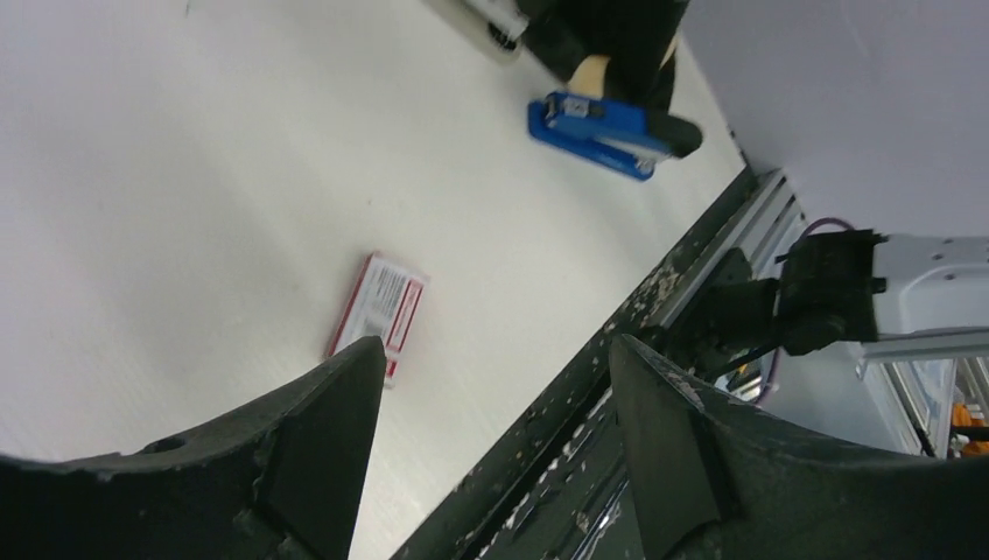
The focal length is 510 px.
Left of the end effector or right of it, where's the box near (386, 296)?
Left.
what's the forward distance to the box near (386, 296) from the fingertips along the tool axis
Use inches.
Around 3.9 in.
